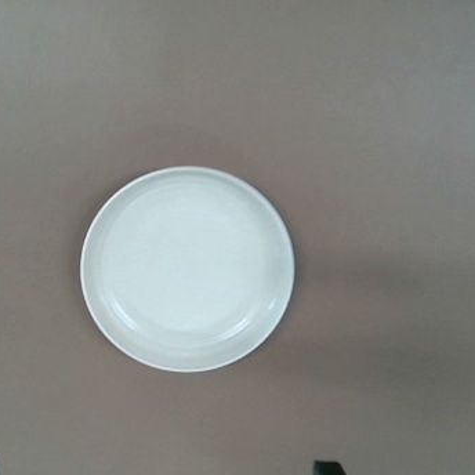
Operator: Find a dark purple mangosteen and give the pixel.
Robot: I don't see the dark purple mangosteen anywhere in the frame.
